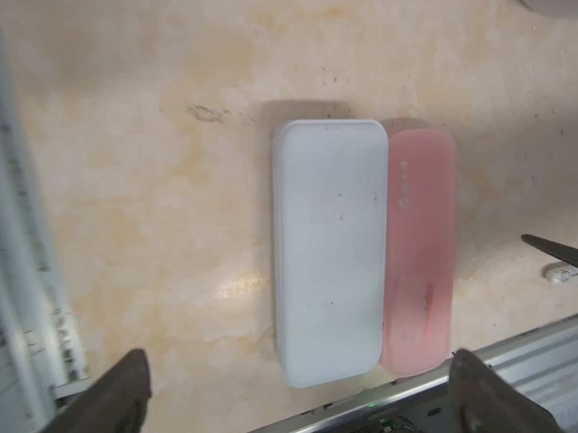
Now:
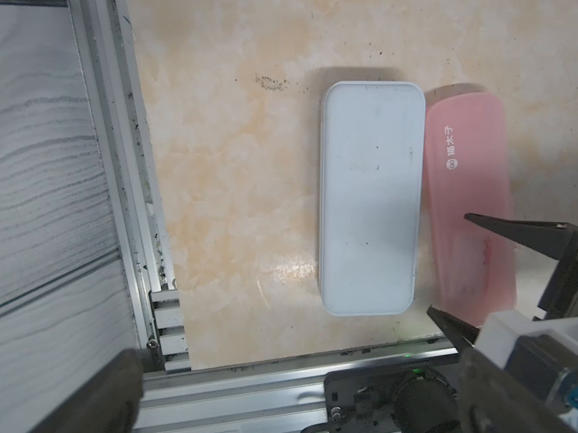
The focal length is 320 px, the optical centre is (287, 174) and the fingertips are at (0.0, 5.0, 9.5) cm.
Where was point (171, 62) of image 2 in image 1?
[67, 87]
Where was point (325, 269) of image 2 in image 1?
[285, 336]
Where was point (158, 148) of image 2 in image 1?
[54, 202]
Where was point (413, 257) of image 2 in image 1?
[379, 311]
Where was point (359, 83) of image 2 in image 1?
[317, 122]
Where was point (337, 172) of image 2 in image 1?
[295, 223]
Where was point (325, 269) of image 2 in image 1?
[285, 336]
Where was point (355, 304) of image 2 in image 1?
[319, 371]
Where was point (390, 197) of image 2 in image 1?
[356, 249]
